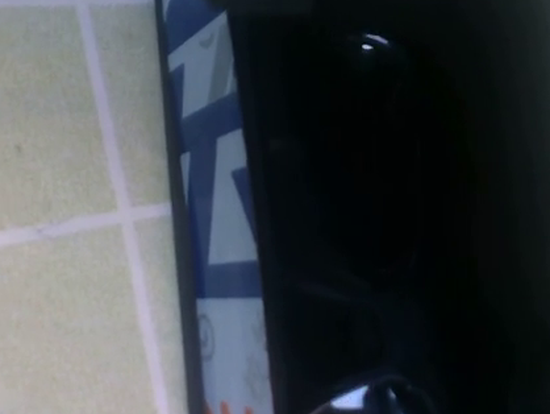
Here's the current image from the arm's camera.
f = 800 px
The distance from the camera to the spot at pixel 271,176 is 168 millimeters.
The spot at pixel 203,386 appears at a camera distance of 174 millimeters.
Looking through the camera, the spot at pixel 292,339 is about 163 millimeters away.
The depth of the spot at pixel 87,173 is 172 millimeters.
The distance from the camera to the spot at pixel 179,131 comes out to 177 millimeters.
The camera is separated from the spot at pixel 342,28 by 174 millimeters.
